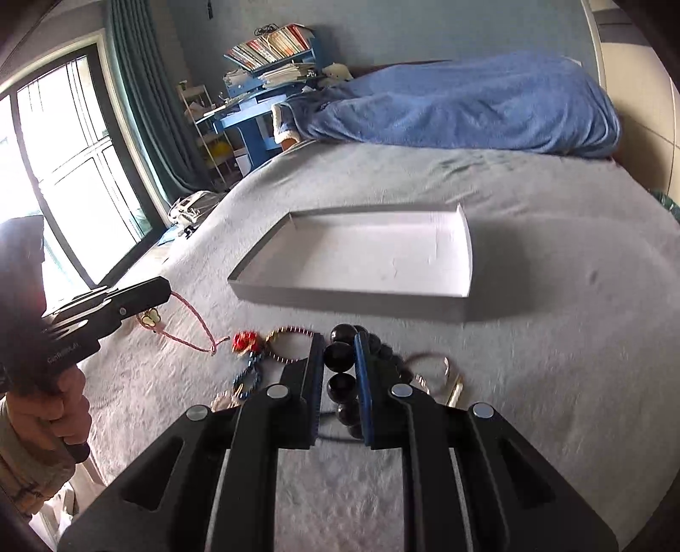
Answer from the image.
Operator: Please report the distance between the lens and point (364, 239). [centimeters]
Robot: 38.8 centimeters
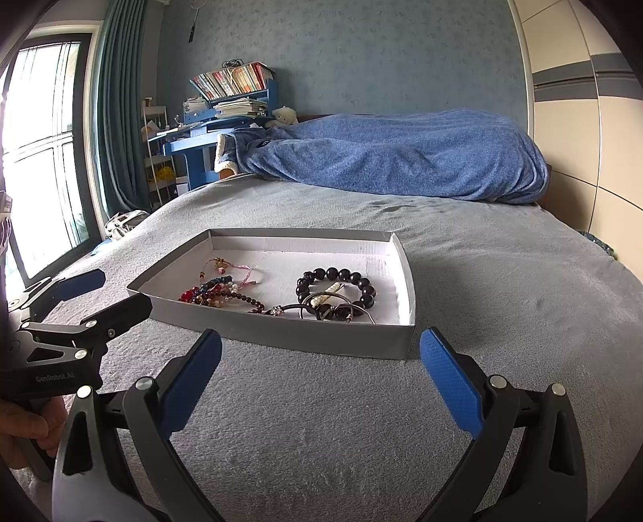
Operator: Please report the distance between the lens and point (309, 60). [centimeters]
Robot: 131.2 centimeters
